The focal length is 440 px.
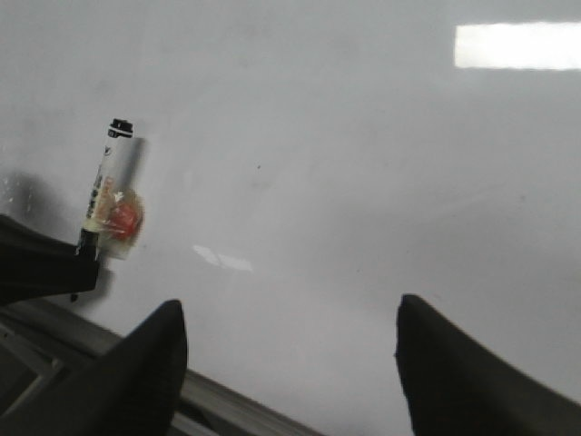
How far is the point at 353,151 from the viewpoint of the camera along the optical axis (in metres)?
0.259

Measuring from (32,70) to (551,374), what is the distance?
0.441 m

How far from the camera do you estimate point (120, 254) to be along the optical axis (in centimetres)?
33.3

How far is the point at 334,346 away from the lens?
0.257 meters

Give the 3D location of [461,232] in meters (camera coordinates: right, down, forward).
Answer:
(0.086, 0.012, 0.230)

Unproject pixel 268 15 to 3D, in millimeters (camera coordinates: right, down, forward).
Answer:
(-17, -125, 291)

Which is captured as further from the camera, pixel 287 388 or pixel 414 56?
pixel 287 388

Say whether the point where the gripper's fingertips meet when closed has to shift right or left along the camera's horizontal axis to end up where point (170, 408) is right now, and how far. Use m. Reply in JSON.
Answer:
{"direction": "left", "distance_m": 0.028}

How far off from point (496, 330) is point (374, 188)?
0.311ft

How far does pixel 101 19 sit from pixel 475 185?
0.311m

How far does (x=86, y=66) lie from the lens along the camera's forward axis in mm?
362

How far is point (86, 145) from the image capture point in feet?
1.171

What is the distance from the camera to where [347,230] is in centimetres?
25.7

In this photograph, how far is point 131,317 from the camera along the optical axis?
324mm

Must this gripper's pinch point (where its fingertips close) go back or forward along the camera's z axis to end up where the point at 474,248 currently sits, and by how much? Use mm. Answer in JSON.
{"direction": "forward", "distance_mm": 110}

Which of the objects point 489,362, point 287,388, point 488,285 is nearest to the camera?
point 489,362

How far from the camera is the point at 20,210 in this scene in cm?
38.6

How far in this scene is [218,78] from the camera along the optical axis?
305mm

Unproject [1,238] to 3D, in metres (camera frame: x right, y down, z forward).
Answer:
(-0.181, 0.018, 0.277)

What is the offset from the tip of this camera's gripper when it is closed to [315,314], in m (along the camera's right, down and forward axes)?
(0.012, 0.031, 0.146)

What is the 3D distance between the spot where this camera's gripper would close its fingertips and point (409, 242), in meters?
0.139

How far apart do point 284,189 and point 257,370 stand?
0.114 m

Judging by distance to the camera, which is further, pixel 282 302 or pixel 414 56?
pixel 282 302

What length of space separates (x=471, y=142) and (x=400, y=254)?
0.069m

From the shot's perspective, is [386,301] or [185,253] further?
[185,253]

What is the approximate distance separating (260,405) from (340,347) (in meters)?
0.064

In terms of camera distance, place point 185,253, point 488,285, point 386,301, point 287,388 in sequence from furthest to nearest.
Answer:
point 185,253 > point 287,388 > point 386,301 > point 488,285
